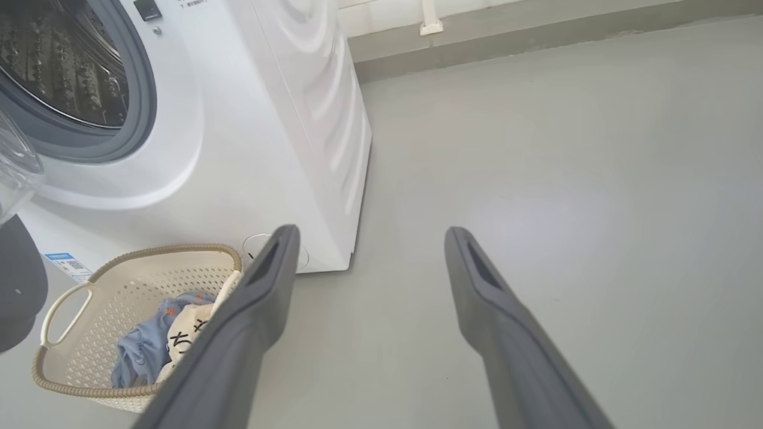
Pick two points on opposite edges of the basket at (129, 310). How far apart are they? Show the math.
Actual span ~ 24.8 cm
Opposite edges: (71, 395), (175, 245)
Span in pixels = sqrt((175 - 71)**2 + (395 - 245)**2) = 183 px
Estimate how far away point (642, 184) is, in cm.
62.9
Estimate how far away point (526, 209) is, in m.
0.660
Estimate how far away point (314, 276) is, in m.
0.676
